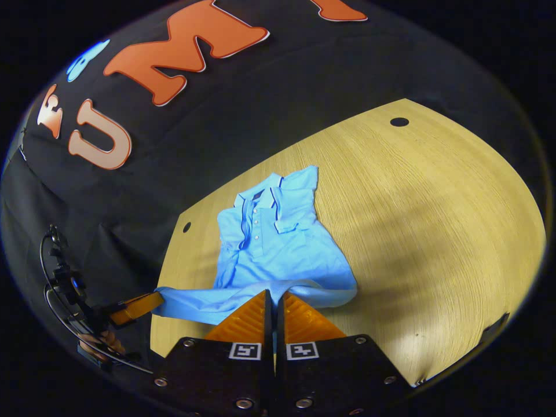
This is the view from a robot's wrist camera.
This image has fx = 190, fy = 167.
nearer item, pixel (238, 76) vs pixel (179, 269) ... pixel (238, 76)
sensor-to-pixel (257, 330) distance ... 0.08 m
Euclidean distance pixel (179, 269) to pixel (162, 102) ... 0.57 m
